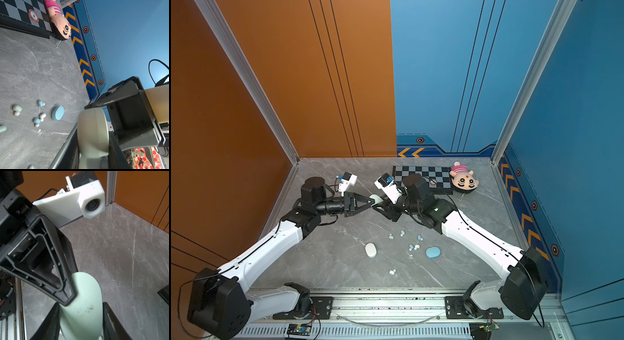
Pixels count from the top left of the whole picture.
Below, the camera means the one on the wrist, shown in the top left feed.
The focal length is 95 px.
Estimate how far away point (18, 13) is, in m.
0.293
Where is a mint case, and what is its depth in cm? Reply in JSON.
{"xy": [93, 131], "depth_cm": 7.4}
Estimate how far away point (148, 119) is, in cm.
13.2
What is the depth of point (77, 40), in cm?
74.3
